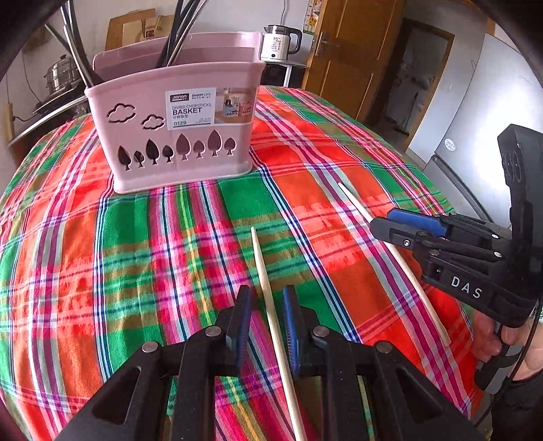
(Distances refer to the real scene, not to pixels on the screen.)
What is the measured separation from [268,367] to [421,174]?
0.36 m

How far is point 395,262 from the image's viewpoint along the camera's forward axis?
162mm

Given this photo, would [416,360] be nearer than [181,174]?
Yes

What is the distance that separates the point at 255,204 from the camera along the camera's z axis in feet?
0.57

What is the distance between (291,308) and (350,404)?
0.187 ft

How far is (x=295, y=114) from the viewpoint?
0.33 metres

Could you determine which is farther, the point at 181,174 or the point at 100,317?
the point at 181,174

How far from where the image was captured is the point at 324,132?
0.29 m

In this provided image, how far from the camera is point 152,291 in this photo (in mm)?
117

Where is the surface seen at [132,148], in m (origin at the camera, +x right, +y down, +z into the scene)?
(-0.116, -0.075, 0.138)

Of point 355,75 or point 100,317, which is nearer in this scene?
point 100,317

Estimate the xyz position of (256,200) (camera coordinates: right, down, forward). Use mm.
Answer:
(-11, -32, 178)

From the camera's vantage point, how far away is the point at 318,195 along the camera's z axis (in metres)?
0.19

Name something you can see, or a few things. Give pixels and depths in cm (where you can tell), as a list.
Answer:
- plaid cloth (85, 271)
- shorter chopstick (263, 271): 13.7 cm

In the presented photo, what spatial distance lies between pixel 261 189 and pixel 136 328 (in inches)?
5.94

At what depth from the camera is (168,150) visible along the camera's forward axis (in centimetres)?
15.4

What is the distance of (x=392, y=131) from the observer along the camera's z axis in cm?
264.2

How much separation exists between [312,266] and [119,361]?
14.8cm
